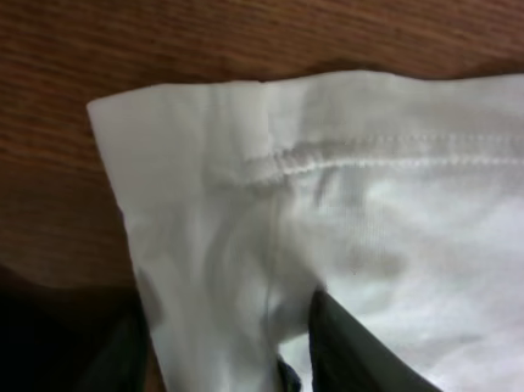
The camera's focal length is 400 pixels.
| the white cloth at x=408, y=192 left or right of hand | Right |
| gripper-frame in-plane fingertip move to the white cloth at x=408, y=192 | Right: 0.04 metres; up: 0.03 metres |
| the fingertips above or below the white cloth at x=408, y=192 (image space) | Below |
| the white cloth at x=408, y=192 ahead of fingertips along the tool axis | 0.01 metres |
